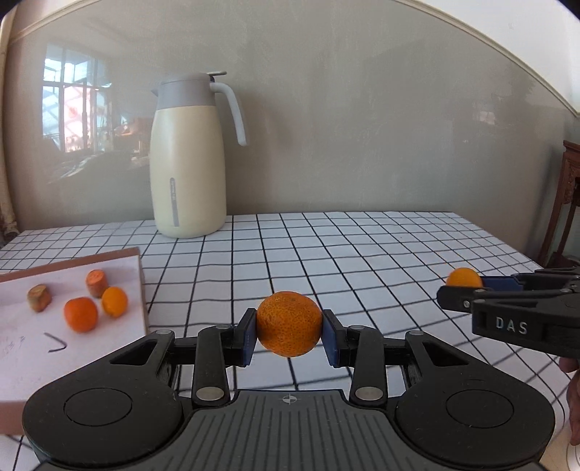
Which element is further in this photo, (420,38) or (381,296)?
(420,38)

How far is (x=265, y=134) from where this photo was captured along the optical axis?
0.511 m

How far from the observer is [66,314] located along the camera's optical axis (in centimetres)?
19.9

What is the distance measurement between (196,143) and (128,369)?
38.3 centimetres

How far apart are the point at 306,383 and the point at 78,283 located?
29.4 cm

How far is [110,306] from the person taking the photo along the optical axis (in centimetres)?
23.3

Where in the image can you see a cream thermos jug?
(189, 163)

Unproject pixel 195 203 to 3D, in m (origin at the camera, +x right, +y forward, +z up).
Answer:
(-0.149, 0.408, 0.072)

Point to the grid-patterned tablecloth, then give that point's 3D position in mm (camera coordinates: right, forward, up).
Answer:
(362, 253), at (110, 401, -7)

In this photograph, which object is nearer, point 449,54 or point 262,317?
point 262,317

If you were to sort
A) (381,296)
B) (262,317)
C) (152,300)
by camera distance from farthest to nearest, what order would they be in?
(381,296)
(152,300)
(262,317)

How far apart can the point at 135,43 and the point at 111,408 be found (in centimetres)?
62.9

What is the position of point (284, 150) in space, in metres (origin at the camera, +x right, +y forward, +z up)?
(-0.011, 0.532, 0.202)

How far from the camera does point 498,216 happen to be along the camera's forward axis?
0.715m

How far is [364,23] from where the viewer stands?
0.424 m

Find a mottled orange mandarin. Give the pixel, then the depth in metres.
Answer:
[289,323], 0.120 metres

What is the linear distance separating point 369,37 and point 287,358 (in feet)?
2.052

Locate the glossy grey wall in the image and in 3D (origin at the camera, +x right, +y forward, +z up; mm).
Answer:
(362, 126), at (158, 534, 266)

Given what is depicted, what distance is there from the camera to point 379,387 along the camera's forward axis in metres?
0.063

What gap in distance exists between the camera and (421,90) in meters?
0.510

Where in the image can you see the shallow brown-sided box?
(143,290)

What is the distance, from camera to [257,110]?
488 mm
